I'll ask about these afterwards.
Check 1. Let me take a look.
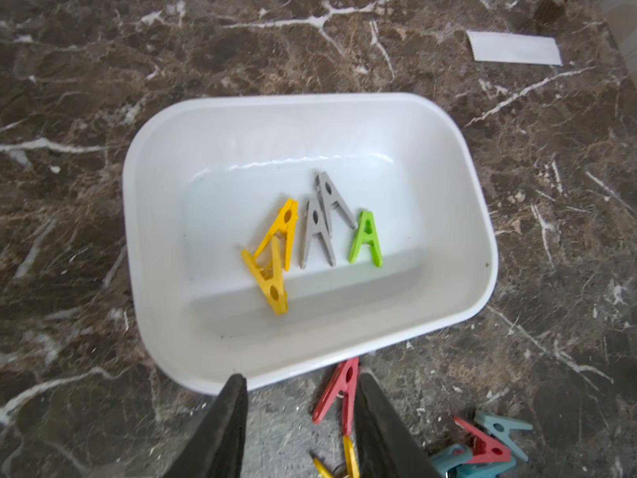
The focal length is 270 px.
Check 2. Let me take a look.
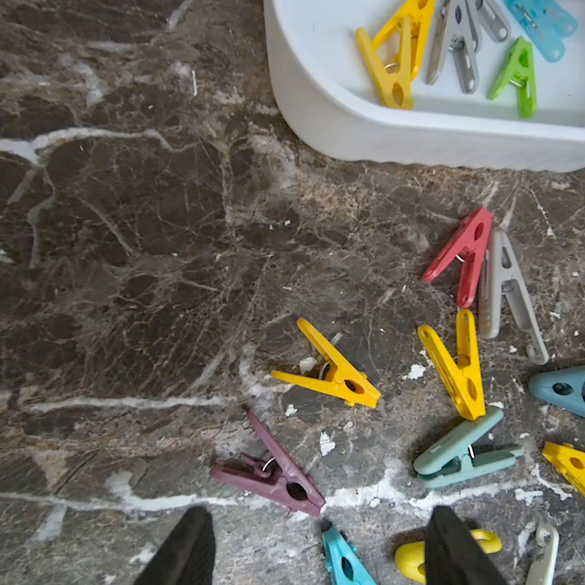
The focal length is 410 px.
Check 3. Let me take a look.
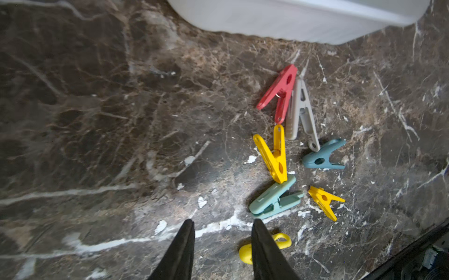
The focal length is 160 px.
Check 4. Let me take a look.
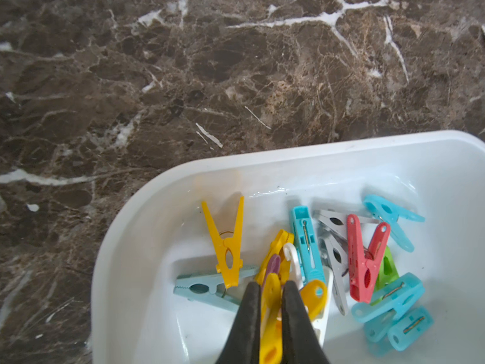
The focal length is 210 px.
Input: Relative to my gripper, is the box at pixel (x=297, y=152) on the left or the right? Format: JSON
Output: {"answer": "right"}
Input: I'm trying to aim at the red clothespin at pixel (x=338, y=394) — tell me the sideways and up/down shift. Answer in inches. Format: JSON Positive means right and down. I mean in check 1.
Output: {"right_in": 1.2, "down_in": 4.4}
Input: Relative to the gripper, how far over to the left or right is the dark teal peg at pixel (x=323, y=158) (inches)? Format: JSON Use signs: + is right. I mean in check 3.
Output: {"right_in": 4.5}
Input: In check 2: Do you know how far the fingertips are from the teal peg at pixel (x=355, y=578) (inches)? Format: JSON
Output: {"answer_in": 4.9}
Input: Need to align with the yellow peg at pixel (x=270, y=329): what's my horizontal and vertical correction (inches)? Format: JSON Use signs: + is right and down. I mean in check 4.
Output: {"right_in": 0.0, "down_in": 0.4}
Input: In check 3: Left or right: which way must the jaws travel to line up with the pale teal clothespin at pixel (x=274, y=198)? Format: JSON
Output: {"answer": "right"}
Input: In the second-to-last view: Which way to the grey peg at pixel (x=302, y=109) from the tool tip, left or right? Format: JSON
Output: {"answer": "right"}
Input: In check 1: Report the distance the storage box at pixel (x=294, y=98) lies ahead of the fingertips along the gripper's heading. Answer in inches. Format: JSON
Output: {"answer_in": 5.5}
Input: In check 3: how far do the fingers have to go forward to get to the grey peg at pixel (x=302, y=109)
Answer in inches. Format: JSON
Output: {"answer_in": 4.1}
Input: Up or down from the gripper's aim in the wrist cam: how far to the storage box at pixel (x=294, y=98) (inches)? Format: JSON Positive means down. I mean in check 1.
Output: {"down_in": -3.4}
